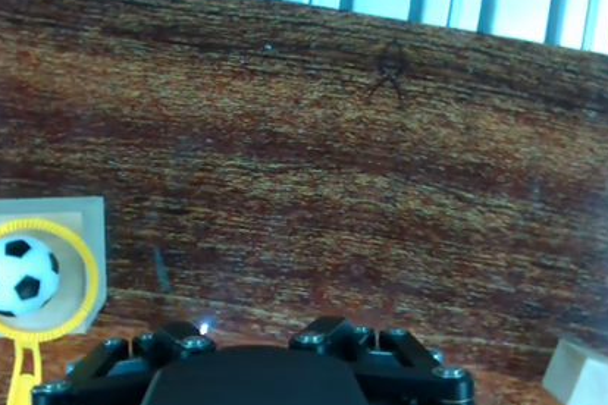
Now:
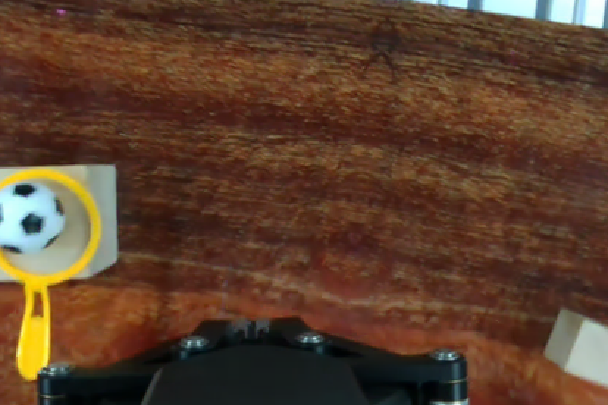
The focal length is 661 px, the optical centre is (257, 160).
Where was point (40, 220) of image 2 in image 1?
[36, 283]
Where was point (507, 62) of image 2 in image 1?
[515, 88]
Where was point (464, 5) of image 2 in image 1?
[474, 27]
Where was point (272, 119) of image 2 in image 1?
[273, 146]
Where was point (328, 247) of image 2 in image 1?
[330, 279]
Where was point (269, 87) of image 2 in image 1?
[270, 112]
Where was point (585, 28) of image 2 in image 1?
[593, 54]
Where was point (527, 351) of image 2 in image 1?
[525, 381]
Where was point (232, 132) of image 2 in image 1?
[231, 160]
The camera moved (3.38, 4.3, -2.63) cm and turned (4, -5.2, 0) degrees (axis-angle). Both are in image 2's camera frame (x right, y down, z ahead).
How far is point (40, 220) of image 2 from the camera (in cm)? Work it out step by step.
Same point in image 1: (36, 283)
Lens distortion: small
With the camera's turn undone = (36, 283) rotated by (-4, 5.2, 0) degrees = (98, 328)
Parallax in y = 328 - 220 = 108 px
Pixels from centre = 328 - 160 = 168 px
Depth = (focal length * move down - pixels from centre * move ahead) / parallax = (661 * 4.3 - 168 * (-2.63)) / 108 = (2842.3 - (-441.84)) / 108 = 3284.14 / 108 = 30.4 cm
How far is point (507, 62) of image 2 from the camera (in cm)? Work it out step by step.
Same point in image 1: (515, 88)
Lens distortion: small
With the camera's turn undone = (515, 88) rotated by (-4, 5.2, 0) degrees = (585, 132)
Parallax in x = 585 - 507 = 78 px
Pixels from centre = 585 - 257 = 328 px
Depth = (focal length * move right - pixels from centre * move ahead) / parallax = (661 * 3.38 - 328 * (-2.63)) / 78 = (2234.18 - (-862.64)) / 78 = 3096.82 / 78 = 39.7 cm
